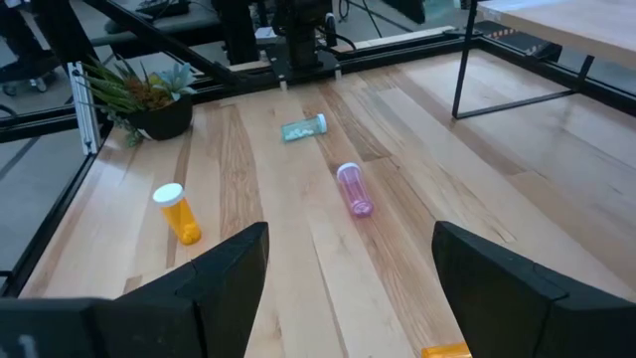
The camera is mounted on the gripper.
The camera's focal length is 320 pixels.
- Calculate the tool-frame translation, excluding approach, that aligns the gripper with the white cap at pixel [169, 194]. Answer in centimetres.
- Left by 15 cm; down by 6 cm
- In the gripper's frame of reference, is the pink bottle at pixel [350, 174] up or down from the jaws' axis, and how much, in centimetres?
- Down by 6 cm
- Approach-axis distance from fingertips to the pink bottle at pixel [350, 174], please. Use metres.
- 0.24 m
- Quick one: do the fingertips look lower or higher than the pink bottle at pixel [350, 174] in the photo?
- Lower
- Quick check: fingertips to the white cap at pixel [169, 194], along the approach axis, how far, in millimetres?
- 172 mm
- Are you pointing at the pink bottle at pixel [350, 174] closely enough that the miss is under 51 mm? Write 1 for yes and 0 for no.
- 0
